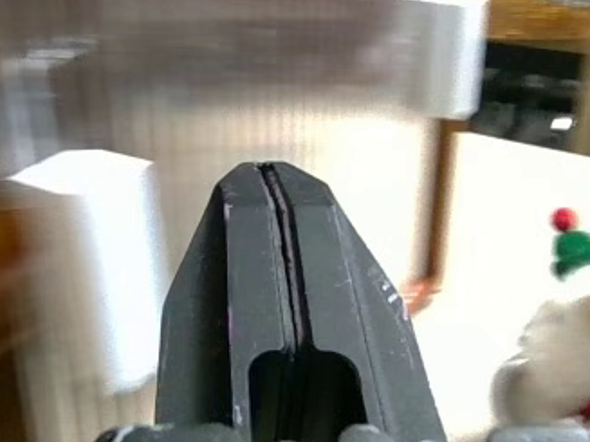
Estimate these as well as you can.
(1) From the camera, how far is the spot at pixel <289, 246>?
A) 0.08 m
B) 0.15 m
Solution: A)
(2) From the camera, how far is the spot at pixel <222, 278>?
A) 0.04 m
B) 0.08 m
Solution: B)
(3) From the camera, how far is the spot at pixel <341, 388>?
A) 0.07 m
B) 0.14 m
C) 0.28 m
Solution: A)
